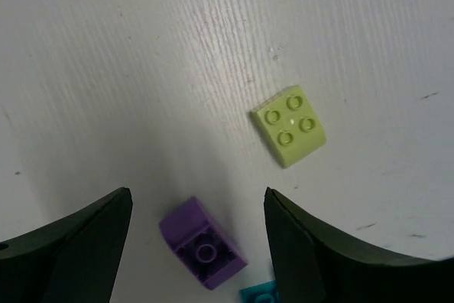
Q: Suppose a calibration error shifted a marker from the small purple brick @ 195,237 to the lime green brick @ 286,119. In which direction is the shift, right or left?
A: right
Q: A tray lid slides in from the camera's right side. Which is hidden first: the small purple brick @ 195,237 or the lime green brick @ 286,119?
A: the lime green brick
